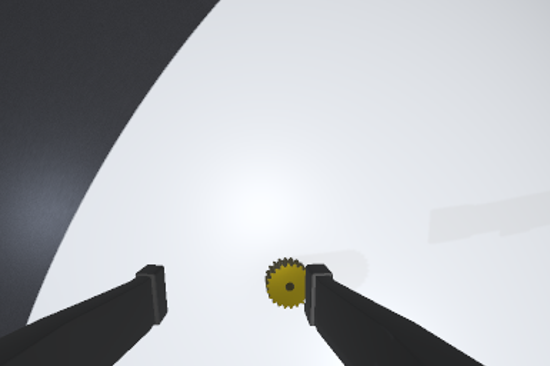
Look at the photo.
How do I reposition the tool tip sideways and up or down so it's aimed at the surface at (537, 183) (cm)? Tell me briefly.
=> 31.3cm right and 5.6cm up, then it's aligned.
Tell the distance of the fingers tips to the gear seen at (285, 276). Give it in cm. Tell me briefly.
=> approx 7.5cm
How much does the wrist need to advance for the fingertips to be even with the surface at (537, 183) (cm)? Tell me briefly.
=> 9.3cm from the fingertips.
From the wrist camera view, how far is the surface at (405, 135) from the fingertips (cm)? Answer in a sentence.
=> Distance is 18.9cm.
Find the left/right offset of the surface at (465, 290) relative to the tips of the gripper. Give it in cm. Tell me briefly.
=> Probably 20.8cm right.
Along the line the hand is pointing, how far ahead of the fingertips does the surface at (465, 290) lie (cm)? Tell me briefly.
=> About 9.0cm along the axis.
Along the hand's up/down axis, how far is the surface at (465, 290) from the gripper's pointing line (cm)? Answer in a sentence.
=> The surface at (465, 290) is 4.6cm down.
